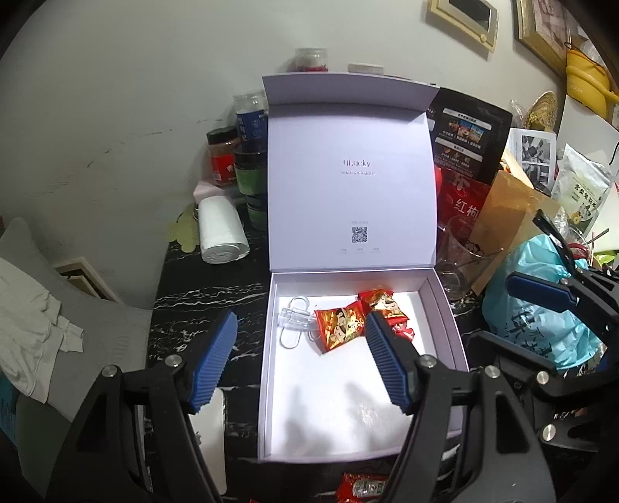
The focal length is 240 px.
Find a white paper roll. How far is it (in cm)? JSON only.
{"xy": [222, 235], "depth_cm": 37.4}
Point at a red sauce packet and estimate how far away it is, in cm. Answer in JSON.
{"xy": [340, 325], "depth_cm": 28.5}
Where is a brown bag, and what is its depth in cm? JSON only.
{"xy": [503, 210], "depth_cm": 23.6}
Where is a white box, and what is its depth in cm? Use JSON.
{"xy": [351, 161], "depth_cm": 28.1}
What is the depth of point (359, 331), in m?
0.284
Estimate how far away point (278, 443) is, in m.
0.202
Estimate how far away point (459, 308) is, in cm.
31.1
